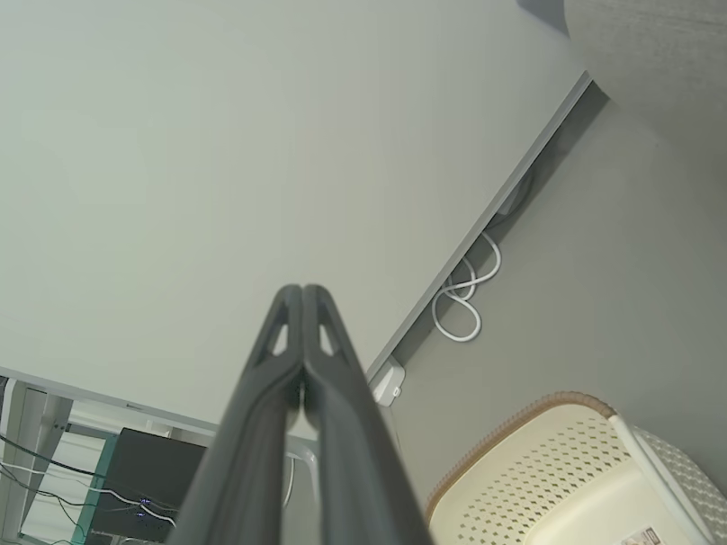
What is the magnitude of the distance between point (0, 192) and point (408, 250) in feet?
2.167

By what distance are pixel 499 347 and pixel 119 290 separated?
65.5 cm

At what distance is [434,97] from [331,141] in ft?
0.528

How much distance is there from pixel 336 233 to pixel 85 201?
1.315 feet

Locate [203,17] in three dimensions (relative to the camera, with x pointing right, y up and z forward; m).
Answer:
(-0.205, 0.329, 0.539)

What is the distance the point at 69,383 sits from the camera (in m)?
0.806

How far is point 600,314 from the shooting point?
2.025 feet

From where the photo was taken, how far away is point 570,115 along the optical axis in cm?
79.8

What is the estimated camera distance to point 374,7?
0.578m

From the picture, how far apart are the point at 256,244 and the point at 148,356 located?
0.329m

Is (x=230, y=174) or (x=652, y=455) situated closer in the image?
(x=652, y=455)

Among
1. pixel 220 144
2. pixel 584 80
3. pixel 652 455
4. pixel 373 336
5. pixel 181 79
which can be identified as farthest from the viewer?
pixel 373 336

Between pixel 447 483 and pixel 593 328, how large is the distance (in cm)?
28.5

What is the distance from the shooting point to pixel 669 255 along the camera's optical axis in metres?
0.567

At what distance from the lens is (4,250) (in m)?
0.641

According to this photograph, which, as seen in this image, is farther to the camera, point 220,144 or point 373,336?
point 373,336

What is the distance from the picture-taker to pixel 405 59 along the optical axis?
2.038 feet

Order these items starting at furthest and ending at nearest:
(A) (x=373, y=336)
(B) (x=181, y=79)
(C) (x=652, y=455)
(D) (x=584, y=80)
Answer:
(A) (x=373, y=336) → (D) (x=584, y=80) → (B) (x=181, y=79) → (C) (x=652, y=455)

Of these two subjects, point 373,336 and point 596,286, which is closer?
point 596,286

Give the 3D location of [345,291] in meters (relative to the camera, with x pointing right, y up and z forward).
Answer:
(-0.036, -0.036, 0.811)

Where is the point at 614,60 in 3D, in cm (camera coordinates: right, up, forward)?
(18.1, 15.4, 33.8)

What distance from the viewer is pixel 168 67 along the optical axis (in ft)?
1.833

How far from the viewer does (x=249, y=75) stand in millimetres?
588
